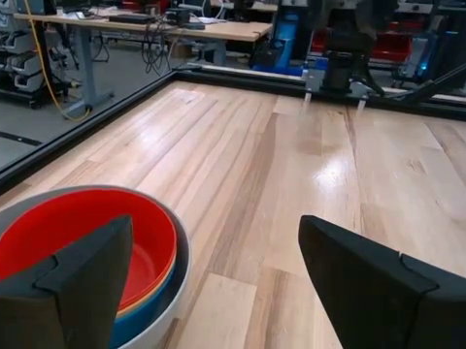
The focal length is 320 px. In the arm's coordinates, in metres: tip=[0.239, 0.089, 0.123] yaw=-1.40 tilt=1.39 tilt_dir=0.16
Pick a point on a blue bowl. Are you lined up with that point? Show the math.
Blue bowl: pixel (134, 321)
Spot straight below the gripper: below the picture
Offset right in the picture ~ -0.039 m
Offset up in the picture ~ 0.027 m
Picture right, in the arm's axes = (cos(yaw), sin(yaw)) = (cos(-1.40), sin(-1.40)) = (0.170, -0.985)
Picture up, in the arm's axes = (-sin(yaw), cos(yaw)) = (0.985, 0.170)
Move = offset right * picture right + offset up * picture up = -0.039 * (0.170, -0.985) + 0.027 * (0.985, 0.170) = (0.020, 0.043) m
New position = tip + move = (0.239, 0.089) + (0.020, 0.043) = (0.259, 0.132) m
Length of the move = sqrt(0.020**2 + 0.043**2) = 0.047 m
Lined up (within 0.02 m)? 0.047 >= 0.02, so no
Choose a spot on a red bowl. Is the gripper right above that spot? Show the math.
Red bowl: pixel (74, 213)
Spot straight below the gripper: below the picture
Offset right in the picture ~ -0.103 m
Offset up in the picture ~ 0.123 m
Picture right, in the arm's axes = (cos(yaw), sin(yaw)) = (cos(-1.40), sin(-1.40)) = (0.170, -0.985)
Picture up, in the arm's axes = (-sin(yaw), cos(yaw)) = (0.985, 0.170)
Move = offset right * picture right + offset up * picture up = -0.103 * (0.170, -0.985) + 0.123 * (0.985, 0.170) = (0.104, 0.122) m
New position = tip + move = (0.239, 0.089) + (0.104, 0.122) = (0.343, 0.211) m
Length of the move = sqrt(0.104**2 + 0.122**2) = 0.160 m
Lined up (within 0.02 m)? 0.160 >= 0.02, so no
